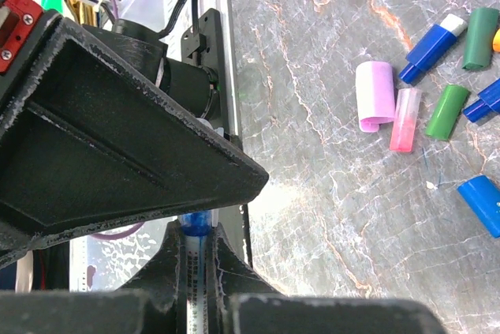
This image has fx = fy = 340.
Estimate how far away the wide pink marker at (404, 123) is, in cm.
20.7
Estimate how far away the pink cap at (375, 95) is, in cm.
22.8
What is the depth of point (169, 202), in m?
0.116
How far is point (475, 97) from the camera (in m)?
0.192
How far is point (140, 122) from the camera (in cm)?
10.5
